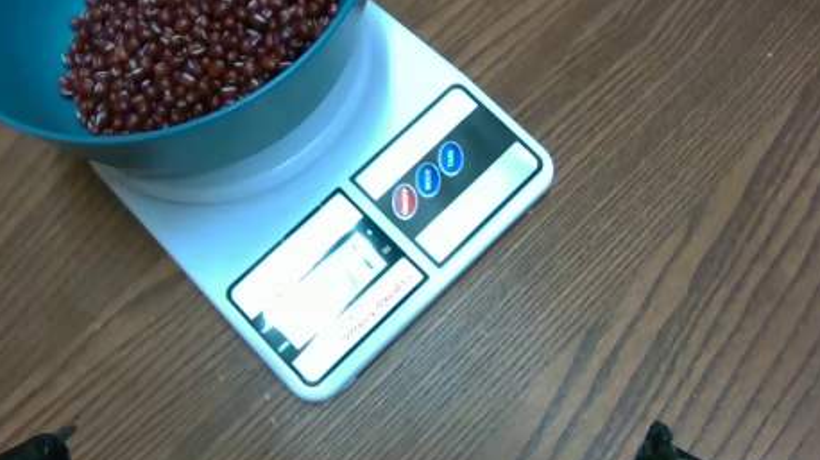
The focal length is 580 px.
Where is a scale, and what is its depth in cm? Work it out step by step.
Pixel: (324, 235)
Endpoints: (203, 291), (452, 65)
Size in the image = √((452 - 203)² + (291 - 65)²) = 336 px
Physical size ≈ 15.1 cm
Depth = focal length · physical size / size in the image = 580 · 15.1 / 336 = 26.1 cm
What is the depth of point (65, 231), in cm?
28.4
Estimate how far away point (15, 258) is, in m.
0.282
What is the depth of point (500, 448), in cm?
23.7
